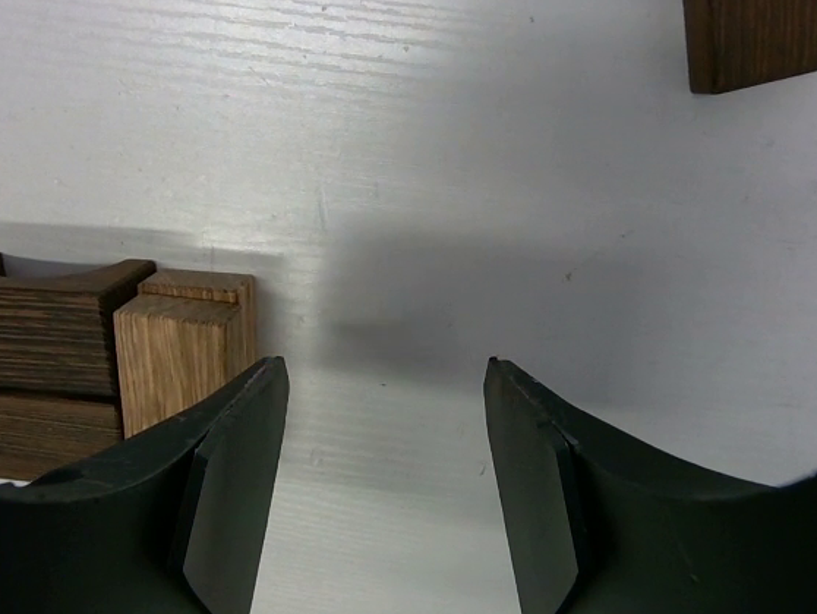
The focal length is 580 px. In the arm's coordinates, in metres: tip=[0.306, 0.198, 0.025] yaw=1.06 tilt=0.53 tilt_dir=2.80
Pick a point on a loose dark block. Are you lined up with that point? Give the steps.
Loose dark block: at (766, 8)
Going straight down, the gripper lands at: (391, 336)
Error right in the image ≈ 0.082 m
Error up in the image ≈ 0.085 m
Image right, in the arm's axes = (cos(yaw), sin(yaw)) = (cos(1.06), sin(1.06)) = (0.489, 0.872)
Image up, in the arm's axes = (-sin(yaw), cos(yaw)) = (-0.872, 0.489)
Move = error right × image right + error up × image up = 0.082 × (0.489, 0.872) + 0.085 × (-0.872, 0.489) = (-0.034, 0.113) m
Goal = tip + move = (0.306, 0.198) + (-0.034, 0.113) = (0.272, 0.311) m
Length of the move = √((-0.034)² + 0.113²) = 0.118 m
Lined up (within 0.02 m)? 0.118 ≥ 0.02, so no
